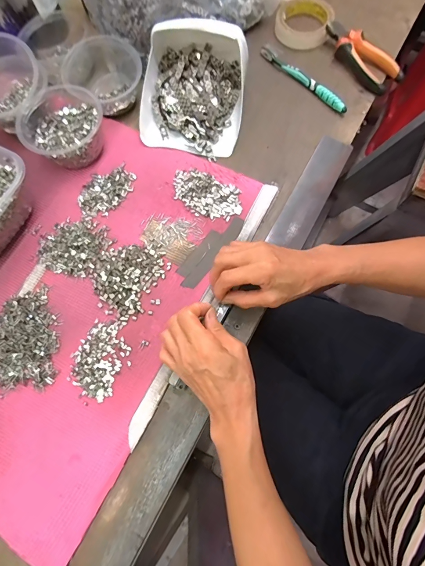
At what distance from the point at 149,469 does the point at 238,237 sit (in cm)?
30.7

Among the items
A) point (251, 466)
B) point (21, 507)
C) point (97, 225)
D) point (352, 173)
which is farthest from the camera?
point (352, 173)

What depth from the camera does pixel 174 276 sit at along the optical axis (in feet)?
1.359

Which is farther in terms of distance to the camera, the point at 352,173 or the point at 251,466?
the point at 352,173

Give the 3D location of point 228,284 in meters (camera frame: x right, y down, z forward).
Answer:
(0.017, 0.001, 0.341)

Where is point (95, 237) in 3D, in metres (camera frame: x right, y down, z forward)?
(-0.163, -0.063, 0.432)

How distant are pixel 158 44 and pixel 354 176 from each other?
0.671m

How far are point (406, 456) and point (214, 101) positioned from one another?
519 millimetres

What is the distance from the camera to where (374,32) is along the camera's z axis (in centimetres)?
58.5

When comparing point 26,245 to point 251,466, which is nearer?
point 251,466

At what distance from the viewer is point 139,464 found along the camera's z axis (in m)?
0.357

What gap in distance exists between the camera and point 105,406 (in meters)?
0.367

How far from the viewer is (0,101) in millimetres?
479

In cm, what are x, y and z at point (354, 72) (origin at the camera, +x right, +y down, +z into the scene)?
(23.2, -34.3, 50.5)

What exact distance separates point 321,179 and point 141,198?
10.37 inches

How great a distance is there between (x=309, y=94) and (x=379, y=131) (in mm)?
1039

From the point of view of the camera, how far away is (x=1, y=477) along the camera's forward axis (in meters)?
0.353

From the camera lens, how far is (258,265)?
326 millimetres

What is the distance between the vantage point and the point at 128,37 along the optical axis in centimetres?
46.7

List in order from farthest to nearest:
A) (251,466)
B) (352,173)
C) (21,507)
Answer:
(352,173), (21,507), (251,466)

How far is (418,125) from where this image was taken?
0.663 m

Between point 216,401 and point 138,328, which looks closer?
point 216,401

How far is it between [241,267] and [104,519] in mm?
316
